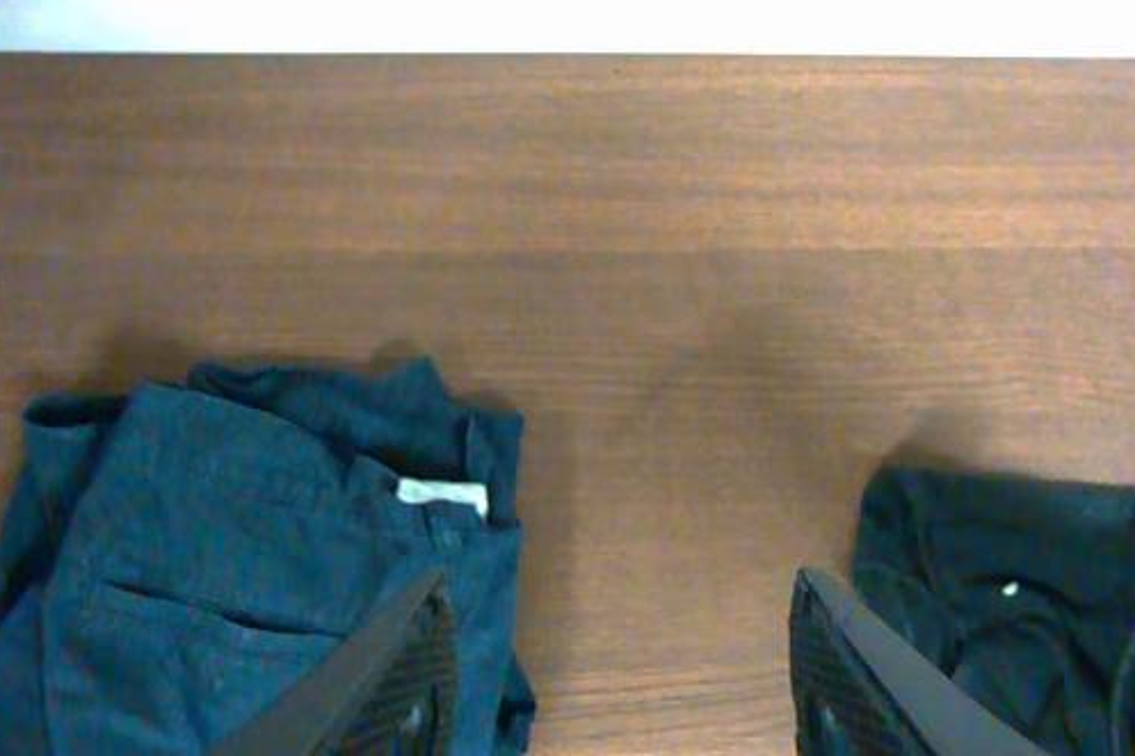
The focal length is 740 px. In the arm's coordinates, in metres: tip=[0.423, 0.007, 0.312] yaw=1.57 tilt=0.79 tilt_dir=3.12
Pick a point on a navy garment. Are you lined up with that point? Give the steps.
Navy garment: pixel (238, 563)
Spot straight below the gripper: (610, 604)
Gap right in the picture ≈ -0.182 m
Gap up in the picture ≈ 0.016 m
Picture right, in the arm's axes = (cos(yaw), sin(yaw)) = (cos(1.57), sin(1.57)) = (0.001, 1.000)
Picture up, in the arm's axes = (-sin(yaw), cos(yaw)) = (-1.000, 0.001)
Move = gap right × picture right + gap up × picture up = -0.182 × (0.001, 1.000) + 0.016 × (-1.000, 0.001) = (-0.016, -0.182) m
New position = tip + move = (0.423, 0.007) + (-0.016, -0.182) = (0.407, -0.175) m
Length of the move = √((-0.016)² + (-0.182)²) = 0.183 m
Lined up (within 0.02 m)? 0.183 ≥ 0.02, so no
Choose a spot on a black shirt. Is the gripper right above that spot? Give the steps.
Black shirt: pixel (1012, 599)
Spot straight below the gripper: (610, 604)
Gap right in the picture ≈ 0.219 m
Gap up in the picture ≈ 0.003 m
Picture right, in the arm's axes = (cos(yaw), sin(yaw)) = (cos(1.57), sin(1.57)) = (0.001, 1.000)
Picture up, in the arm's axes = (-sin(yaw), cos(yaw)) = (-1.000, 0.001)
Move = gap right × picture right + gap up × picture up = 0.219 × (0.001, 1.000) + 0.003 × (-1.000, 0.001) = (-0.003, 0.219) m
New position = tip + move = (0.423, 0.007) + (-0.003, 0.219) = (0.420, 0.226) m
Length of the move = √((-0.003)² + 0.219²) = 0.219 m
Lined up (within 0.02 m)? 0.219 ≥ 0.02, so no
